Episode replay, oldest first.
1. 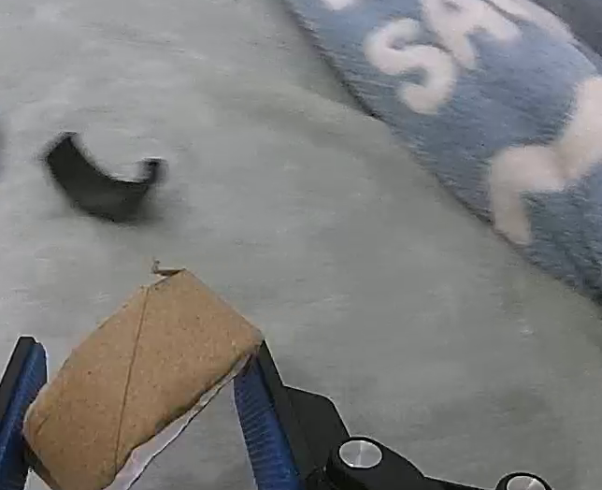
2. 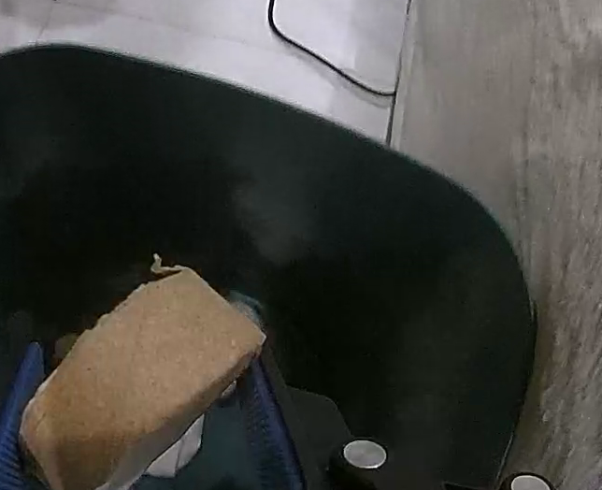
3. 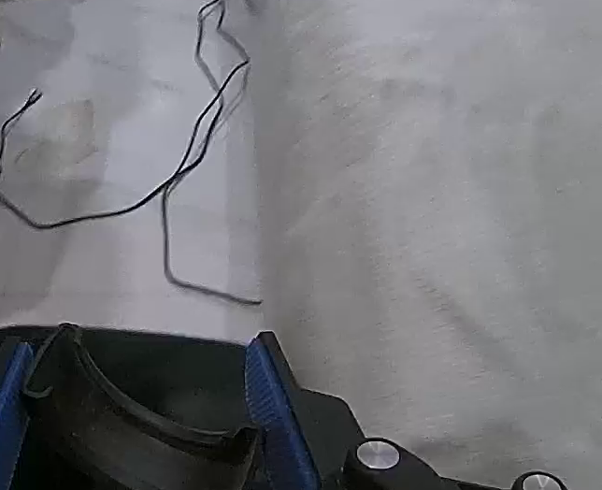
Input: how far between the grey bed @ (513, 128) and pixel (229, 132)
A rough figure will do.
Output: 64 cm
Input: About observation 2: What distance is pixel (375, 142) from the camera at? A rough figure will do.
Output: 17 cm
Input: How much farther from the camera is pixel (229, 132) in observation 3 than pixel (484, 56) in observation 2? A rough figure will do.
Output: 57 cm
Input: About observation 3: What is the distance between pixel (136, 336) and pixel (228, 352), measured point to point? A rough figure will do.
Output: 5 cm
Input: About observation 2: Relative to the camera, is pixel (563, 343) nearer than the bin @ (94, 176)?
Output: yes
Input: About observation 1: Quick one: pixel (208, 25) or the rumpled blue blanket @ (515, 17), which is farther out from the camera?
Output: pixel (208, 25)
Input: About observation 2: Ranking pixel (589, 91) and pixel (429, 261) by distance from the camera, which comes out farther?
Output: pixel (429, 261)
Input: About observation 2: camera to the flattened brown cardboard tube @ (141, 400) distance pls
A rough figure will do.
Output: 8 cm
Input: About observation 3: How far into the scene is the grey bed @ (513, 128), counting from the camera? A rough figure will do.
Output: 21 cm
